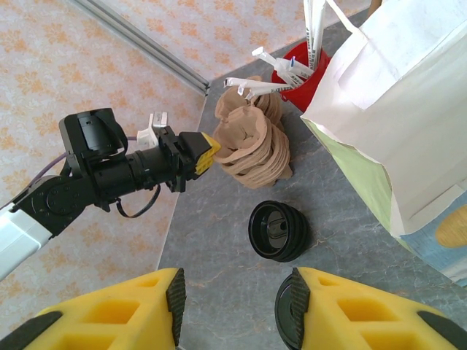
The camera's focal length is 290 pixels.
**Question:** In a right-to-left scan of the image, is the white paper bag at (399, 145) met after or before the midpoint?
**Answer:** before

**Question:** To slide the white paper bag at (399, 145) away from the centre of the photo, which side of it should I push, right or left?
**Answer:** left

